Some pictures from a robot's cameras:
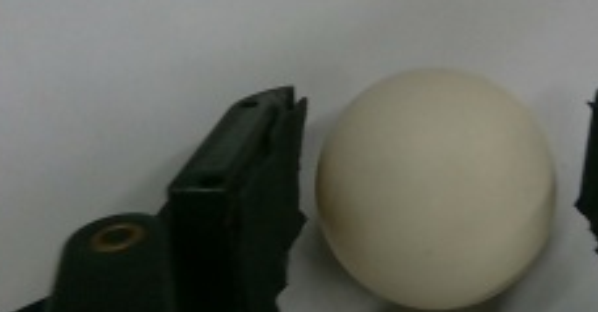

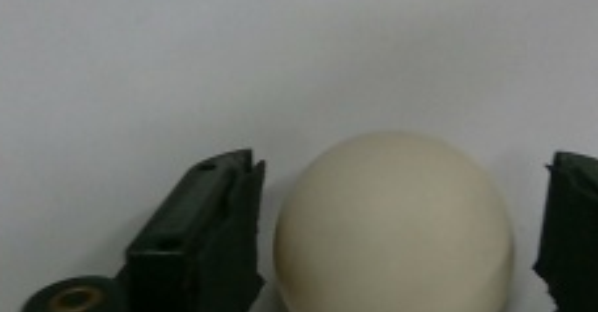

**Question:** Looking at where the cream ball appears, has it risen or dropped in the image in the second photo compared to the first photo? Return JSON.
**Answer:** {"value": "dropped"}

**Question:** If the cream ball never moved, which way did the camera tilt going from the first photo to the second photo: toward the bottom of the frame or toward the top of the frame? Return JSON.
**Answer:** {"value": "toward the top of the frame"}

